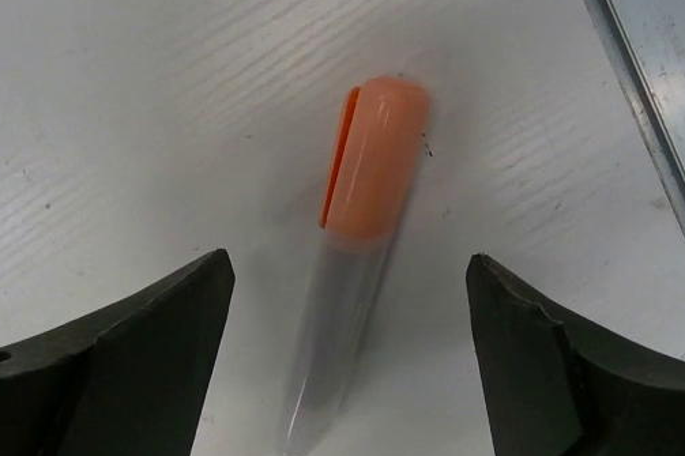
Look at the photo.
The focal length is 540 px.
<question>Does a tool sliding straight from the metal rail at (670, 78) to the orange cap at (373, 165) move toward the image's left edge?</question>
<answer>yes</answer>
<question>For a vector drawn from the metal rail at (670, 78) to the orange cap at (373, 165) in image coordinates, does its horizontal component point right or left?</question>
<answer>left</answer>
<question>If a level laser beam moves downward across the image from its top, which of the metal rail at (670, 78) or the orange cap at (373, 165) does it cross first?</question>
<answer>the metal rail</answer>
